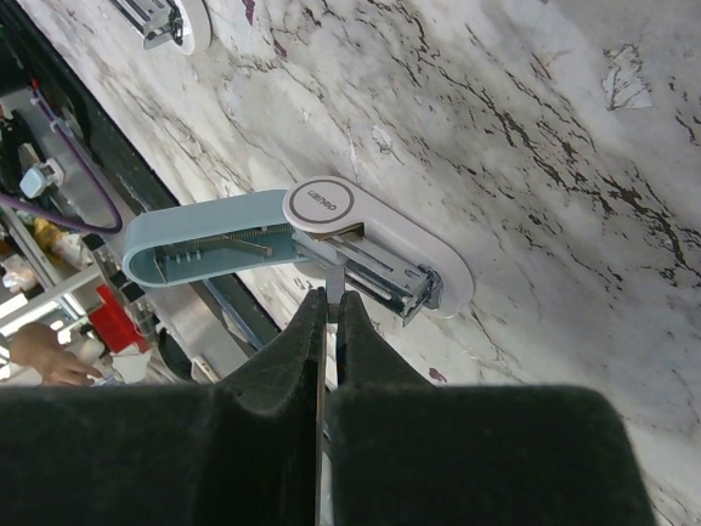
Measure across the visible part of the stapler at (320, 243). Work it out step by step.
Real span ≈ 10.4 cm
Edges: (139, 216), (466, 265)
Apparent span = √((466 − 139)² + (265 − 216)²) = 331 px
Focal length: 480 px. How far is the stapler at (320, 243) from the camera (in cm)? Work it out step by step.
Depth = focal length × real span / apparent span = 480 × 10.4 / 331 = 15.1 cm
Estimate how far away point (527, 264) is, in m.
0.124
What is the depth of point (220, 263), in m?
0.162
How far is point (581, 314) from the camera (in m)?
0.120
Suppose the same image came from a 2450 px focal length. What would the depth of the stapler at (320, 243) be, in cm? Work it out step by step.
Depth = focal length × real span / apparent span = 2450 × 10.4 / 331 = 77.0 cm
